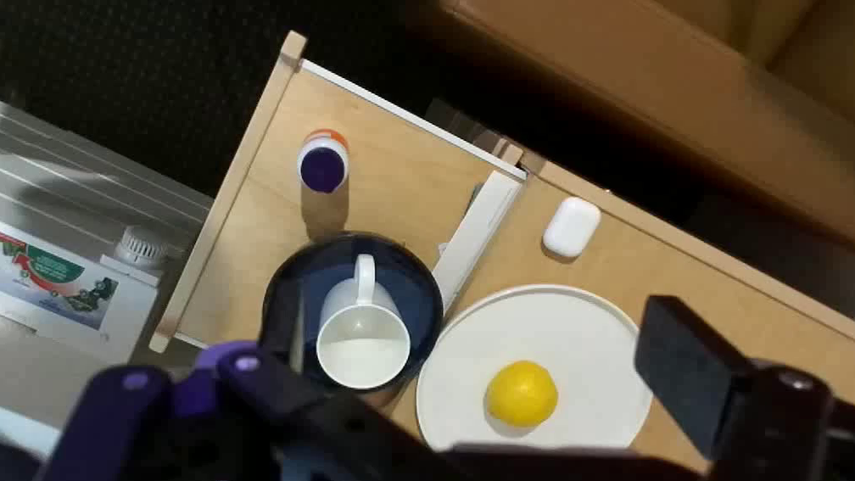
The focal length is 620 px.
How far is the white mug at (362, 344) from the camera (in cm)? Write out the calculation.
Real span ~ 11.4 cm
Opposite edges: (334, 286), (381, 383)
Span in the image = sqrt((381 - 334)**2 + (383 - 286)**2) = 108 px
Depth = focal length * real span / span in the image = 620 * 11.4 / 108 = 65.4 cm
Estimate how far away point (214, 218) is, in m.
0.69
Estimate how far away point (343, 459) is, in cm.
8.4
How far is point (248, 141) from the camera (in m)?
0.66
